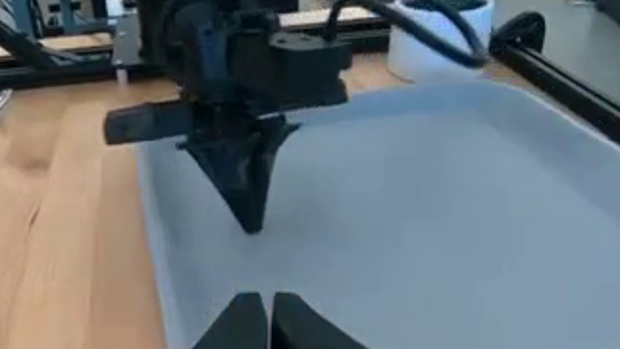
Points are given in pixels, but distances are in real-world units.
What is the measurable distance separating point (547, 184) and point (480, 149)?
0.068 metres

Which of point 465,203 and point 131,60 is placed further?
point 131,60

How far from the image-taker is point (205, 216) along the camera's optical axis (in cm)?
46.7

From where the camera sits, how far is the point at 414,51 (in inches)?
28.45

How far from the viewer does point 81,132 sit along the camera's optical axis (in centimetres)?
59.4

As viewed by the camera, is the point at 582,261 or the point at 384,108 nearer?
the point at 582,261

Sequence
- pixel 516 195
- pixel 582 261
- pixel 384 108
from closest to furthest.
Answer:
1. pixel 582 261
2. pixel 516 195
3. pixel 384 108

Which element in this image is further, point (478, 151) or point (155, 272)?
point (478, 151)

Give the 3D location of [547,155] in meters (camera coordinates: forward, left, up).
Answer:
(0.571, -0.196, 0.014)

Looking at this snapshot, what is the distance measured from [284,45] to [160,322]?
0.601 feet

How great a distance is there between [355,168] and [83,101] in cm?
32.0

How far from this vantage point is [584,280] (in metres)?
0.422

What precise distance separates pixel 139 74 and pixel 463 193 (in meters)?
0.406

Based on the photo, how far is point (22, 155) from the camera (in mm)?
551

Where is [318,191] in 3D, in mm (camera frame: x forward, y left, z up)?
(506, -4, -15)

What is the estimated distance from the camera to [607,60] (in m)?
3.621

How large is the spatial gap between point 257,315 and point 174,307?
283 mm

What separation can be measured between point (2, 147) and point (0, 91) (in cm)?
15.8

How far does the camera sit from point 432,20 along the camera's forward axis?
28.27 inches

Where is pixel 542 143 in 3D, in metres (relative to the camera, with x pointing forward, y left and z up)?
(0.589, -0.197, 0.025)

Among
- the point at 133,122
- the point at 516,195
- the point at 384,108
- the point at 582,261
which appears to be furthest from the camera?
the point at 384,108

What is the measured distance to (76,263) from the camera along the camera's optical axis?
41.1cm

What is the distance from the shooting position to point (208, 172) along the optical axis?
0.430 metres
